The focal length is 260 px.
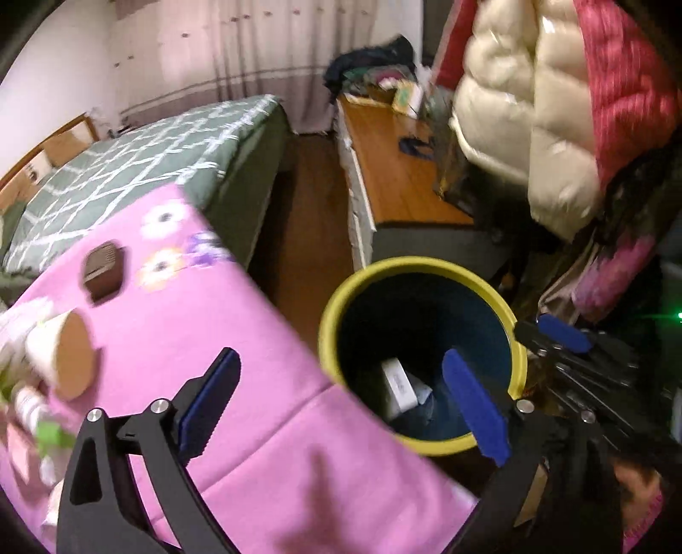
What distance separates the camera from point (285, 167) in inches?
80.65

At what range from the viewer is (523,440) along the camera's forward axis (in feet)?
0.162

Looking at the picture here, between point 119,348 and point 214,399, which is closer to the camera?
point 214,399

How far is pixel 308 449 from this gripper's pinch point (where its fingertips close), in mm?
81

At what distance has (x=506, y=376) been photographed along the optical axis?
241 mm

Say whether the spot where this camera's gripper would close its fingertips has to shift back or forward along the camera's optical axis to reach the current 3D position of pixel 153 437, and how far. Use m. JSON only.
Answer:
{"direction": "back", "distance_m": 0.081}

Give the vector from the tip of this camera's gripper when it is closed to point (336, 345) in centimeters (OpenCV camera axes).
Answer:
(-0.1, 2.9, 12.4)

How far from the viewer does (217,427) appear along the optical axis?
5.96 inches

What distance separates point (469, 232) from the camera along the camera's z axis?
599mm

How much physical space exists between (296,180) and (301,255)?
0.831 metres

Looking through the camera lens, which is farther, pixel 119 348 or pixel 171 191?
pixel 171 191

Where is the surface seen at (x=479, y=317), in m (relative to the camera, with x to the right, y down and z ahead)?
(0.187, 0.049, 0.310)

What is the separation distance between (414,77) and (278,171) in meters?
1.352

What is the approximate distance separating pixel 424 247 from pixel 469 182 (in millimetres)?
208

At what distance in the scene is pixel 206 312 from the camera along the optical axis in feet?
0.701

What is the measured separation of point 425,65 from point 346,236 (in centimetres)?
119.4

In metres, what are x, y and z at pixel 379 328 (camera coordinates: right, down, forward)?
(0.058, 0.067, 0.360)

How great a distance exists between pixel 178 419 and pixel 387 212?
60.5 cm

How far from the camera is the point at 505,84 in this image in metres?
0.225

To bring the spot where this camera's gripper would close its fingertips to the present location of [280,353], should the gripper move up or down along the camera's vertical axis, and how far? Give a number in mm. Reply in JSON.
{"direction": "down", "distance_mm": 21}

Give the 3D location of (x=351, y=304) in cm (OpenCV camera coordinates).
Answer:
(1.4, 2.7, 29.6)

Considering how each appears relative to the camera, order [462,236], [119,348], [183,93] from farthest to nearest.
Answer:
[183,93] > [462,236] > [119,348]

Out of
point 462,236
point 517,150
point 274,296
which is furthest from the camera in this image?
point 274,296

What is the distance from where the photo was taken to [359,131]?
101.7cm

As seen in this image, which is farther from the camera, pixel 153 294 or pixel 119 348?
pixel 153 294

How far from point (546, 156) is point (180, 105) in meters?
3.188

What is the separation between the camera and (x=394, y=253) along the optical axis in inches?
25.48
